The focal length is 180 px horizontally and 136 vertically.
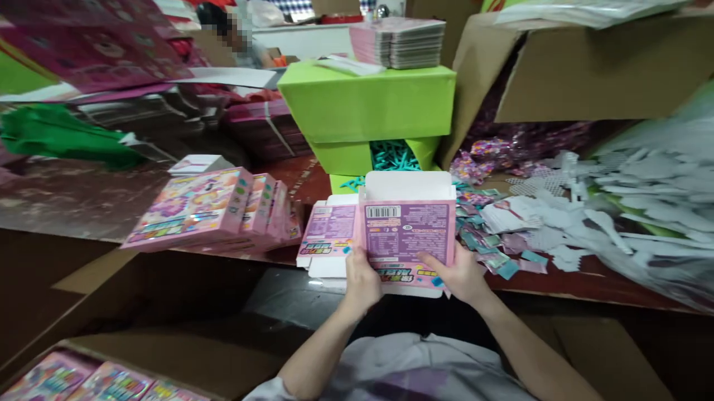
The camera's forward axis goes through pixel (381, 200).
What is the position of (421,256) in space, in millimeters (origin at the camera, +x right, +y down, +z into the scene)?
(57, 106, 250)

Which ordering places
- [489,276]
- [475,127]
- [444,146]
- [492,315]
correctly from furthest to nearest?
1. [444,146]
2. [475,127]
3. [489,276]
4. [492,315]

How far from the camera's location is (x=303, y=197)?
0.629m

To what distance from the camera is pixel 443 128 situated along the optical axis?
49.7 centimetres

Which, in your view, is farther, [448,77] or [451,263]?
[448,77]

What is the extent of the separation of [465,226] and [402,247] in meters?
0.313

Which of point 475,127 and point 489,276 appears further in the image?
point 475,127

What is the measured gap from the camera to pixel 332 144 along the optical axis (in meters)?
0.534

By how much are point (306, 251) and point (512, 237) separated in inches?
20.89

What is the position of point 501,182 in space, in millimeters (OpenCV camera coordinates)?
(400, -77, 590)

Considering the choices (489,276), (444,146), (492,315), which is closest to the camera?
(492,315)

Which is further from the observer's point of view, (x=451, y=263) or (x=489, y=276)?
(x=489, y=276)

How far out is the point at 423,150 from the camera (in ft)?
1.782

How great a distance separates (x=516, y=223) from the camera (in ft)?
1.487

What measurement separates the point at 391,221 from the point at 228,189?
11.61 inches

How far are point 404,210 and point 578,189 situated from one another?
65.0 centimetres

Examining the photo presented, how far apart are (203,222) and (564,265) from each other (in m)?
0.757

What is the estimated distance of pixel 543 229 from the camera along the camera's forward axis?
1.566 ft

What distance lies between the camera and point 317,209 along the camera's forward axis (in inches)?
19.11

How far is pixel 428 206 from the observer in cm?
23.9

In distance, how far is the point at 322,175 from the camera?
69.7 cm

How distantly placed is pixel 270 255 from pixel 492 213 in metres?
0.908

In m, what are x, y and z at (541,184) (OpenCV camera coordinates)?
(0.506, -0.063, 0.557)
